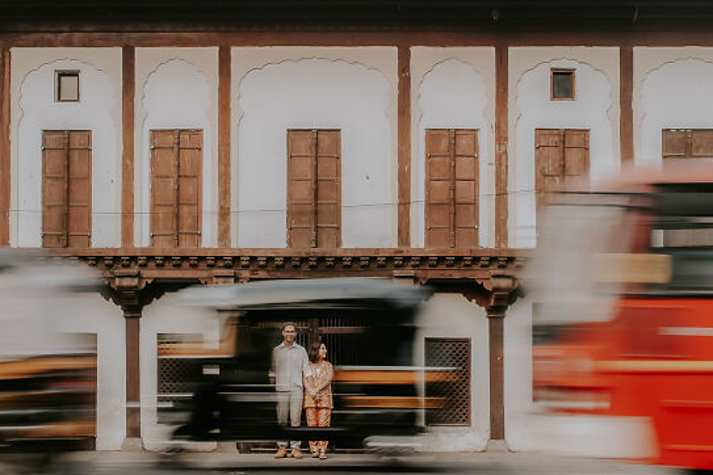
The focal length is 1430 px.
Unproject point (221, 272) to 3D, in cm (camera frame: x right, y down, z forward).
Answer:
(-231, 60, 2436)

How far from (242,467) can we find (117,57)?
429 inches

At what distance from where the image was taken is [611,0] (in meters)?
24.5

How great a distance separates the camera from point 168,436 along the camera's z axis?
53.9 feet

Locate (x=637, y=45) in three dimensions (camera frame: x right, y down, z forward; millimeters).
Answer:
(4907, -3360, 24918)

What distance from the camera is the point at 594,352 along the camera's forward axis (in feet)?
37.3

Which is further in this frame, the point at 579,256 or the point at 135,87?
the point at 135,87

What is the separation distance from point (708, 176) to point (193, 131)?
1456 cm

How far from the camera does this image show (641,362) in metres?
11.3

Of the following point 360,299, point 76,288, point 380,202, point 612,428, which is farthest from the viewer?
point 380,202

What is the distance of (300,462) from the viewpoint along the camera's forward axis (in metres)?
17.7

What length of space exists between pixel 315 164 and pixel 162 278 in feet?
10.9

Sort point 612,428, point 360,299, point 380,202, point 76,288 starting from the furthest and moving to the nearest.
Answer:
point 380,202 > point 360,299 > point 76,288 > point 612,428

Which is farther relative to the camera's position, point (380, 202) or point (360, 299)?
point (380, 202)

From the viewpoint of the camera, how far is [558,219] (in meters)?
12.2

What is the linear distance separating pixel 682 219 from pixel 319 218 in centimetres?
1370

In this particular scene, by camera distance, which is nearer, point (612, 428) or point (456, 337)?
point (612, 428)

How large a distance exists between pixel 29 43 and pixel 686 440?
54.8ft

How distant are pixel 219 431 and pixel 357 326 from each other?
2.09m

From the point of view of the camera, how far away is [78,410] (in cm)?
1270

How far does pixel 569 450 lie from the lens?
11.4m

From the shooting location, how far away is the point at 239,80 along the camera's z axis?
2480 cm

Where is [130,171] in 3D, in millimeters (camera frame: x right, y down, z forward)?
(-3926, -1153, 24714)
